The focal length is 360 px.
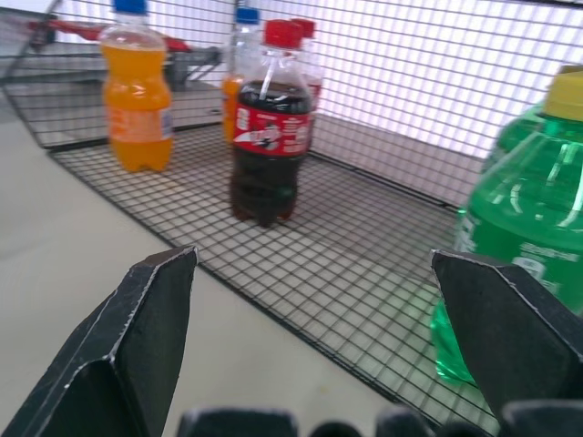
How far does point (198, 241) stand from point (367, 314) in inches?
5.47

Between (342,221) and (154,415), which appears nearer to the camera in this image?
(154,415)

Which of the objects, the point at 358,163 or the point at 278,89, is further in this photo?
the point at 358,163

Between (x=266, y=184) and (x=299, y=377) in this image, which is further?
(x=266, y=184)

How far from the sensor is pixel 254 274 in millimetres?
259

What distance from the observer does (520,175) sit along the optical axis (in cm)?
15.5

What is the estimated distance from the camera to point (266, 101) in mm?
271

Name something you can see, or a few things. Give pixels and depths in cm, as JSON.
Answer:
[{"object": "cola bottle", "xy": [270, 137], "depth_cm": 27.9}, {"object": "green bottle", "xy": [528, 228], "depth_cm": 15.1}]

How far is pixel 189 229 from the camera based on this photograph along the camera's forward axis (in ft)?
0.975

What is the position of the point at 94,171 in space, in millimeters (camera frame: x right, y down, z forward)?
(-198, -49, 369)

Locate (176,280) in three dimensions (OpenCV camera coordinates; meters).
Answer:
(-0.026, 0.015, 0.085)

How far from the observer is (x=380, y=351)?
21.3cm

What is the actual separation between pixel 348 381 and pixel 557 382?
0.147 metres

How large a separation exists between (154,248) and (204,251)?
0.123 ft

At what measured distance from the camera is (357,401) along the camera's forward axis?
185 mm

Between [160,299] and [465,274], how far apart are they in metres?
0.070

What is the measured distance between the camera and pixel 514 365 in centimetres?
7.0

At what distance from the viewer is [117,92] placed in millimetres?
335
